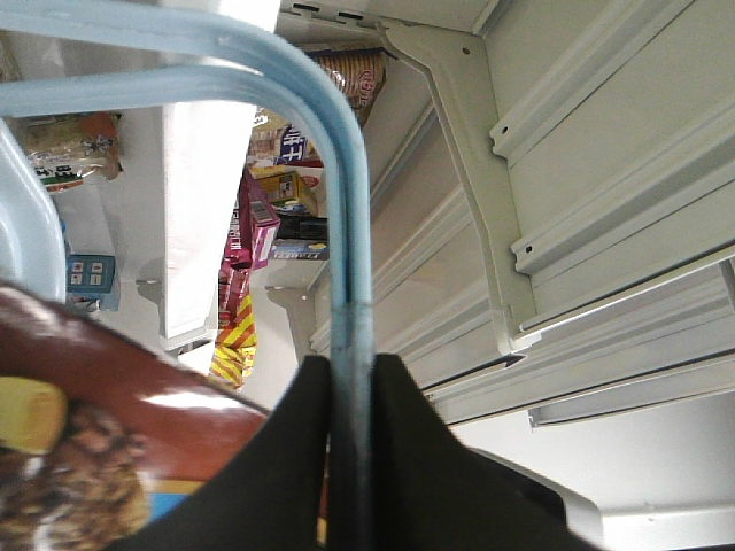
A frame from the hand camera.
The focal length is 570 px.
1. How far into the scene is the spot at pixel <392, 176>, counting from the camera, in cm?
83.0
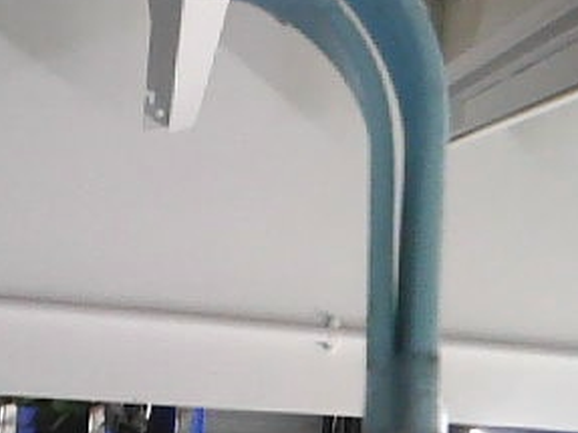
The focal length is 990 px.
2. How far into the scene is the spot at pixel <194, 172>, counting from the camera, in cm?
127.4
